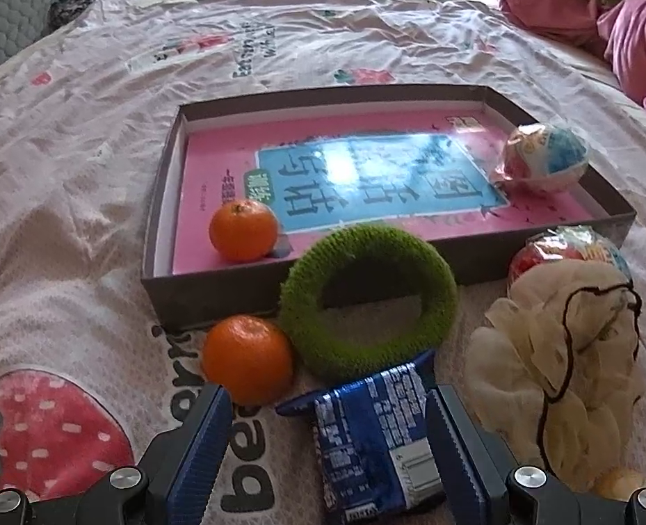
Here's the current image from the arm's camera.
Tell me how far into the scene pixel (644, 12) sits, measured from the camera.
19.7 in, roughly.

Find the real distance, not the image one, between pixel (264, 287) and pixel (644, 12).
approx 31.7 in

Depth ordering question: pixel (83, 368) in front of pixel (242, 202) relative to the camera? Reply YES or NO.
YES.

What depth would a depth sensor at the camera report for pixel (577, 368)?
I'd estimate 6.0 in.

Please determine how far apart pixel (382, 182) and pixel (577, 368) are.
They're about 7.4 in apart.

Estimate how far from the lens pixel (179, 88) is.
It's 17.2 in away.

